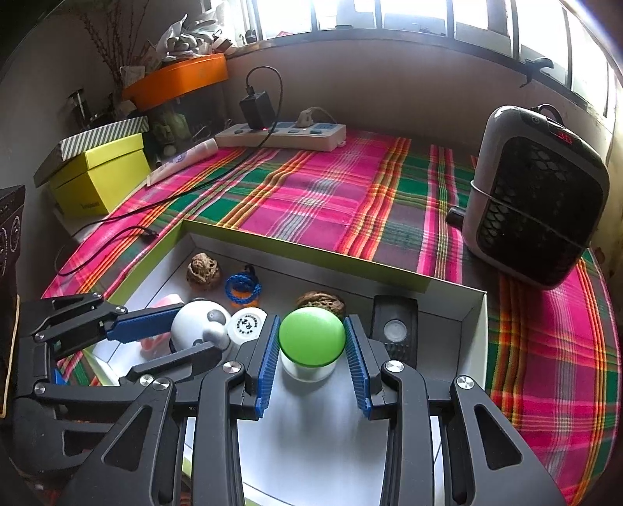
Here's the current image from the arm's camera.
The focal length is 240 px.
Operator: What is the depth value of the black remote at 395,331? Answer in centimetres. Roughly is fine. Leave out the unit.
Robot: 12
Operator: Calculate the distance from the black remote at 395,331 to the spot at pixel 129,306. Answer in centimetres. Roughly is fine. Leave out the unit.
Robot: 20
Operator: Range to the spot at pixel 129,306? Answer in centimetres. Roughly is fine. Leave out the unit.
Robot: 15
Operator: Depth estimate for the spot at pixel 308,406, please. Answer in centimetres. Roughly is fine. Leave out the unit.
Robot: 12
